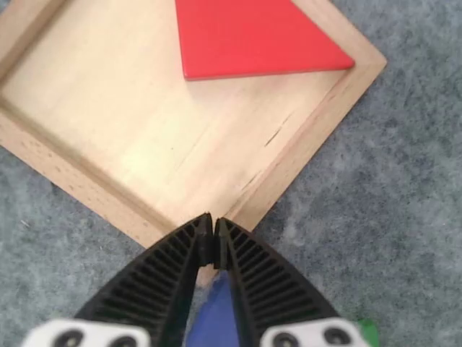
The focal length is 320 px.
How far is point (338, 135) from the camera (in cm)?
14.4
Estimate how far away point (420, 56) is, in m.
0.145
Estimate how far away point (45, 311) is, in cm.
13.8
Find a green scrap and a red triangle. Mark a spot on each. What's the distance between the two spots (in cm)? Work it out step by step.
Green scrap: pixel (368, 329), depth: about 15.3 cm
Red triangle: pixel (253, 37), depth: about 12.6 cm
Difference across the image: about 13.7 cm
Depth difference = 15.3 - 12.6 = 2.7 cm
Distance = sqrt(difference across the image^2 + depth difference^2) = sqrt(13.7^2 + 2.7^2) = 14.0 cm
